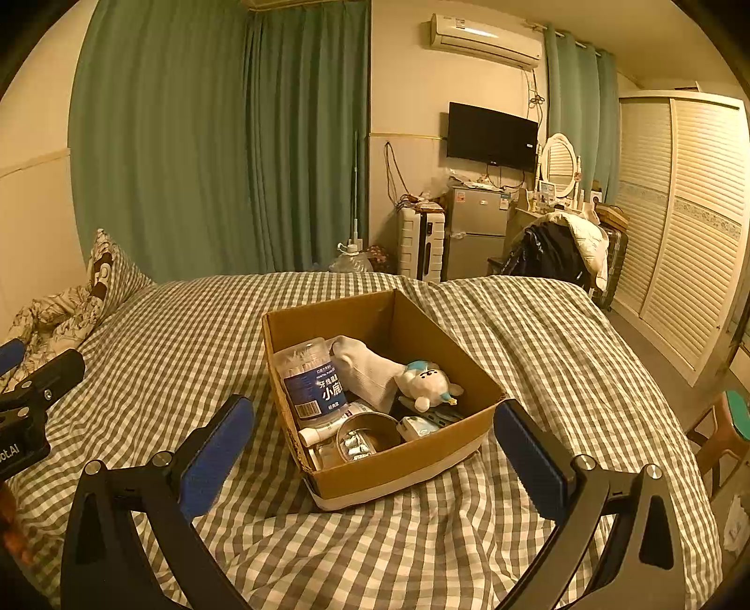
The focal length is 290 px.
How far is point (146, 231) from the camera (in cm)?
89.4
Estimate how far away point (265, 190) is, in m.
1.972
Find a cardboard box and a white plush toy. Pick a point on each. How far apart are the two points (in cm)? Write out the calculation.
Cardboard box: pixel (386, 320), depth ≈ 40.7 cm
White plush toy: pixel (425, 386), depth ≈ 28.4 cm
Offset in the image plane ≈ 7.3 cm
Depth offset = 40.7 − 28.4 = 12.3 cm
Total distance = √(offset in the image plane² + depth offset²) = √(7.3² + 12.3²) = 14.3 cm
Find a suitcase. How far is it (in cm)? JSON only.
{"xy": [618, 240], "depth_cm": 161.8}
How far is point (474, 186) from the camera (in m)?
1.676
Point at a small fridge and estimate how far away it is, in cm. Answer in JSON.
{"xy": [477, 215], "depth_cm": 169.0}
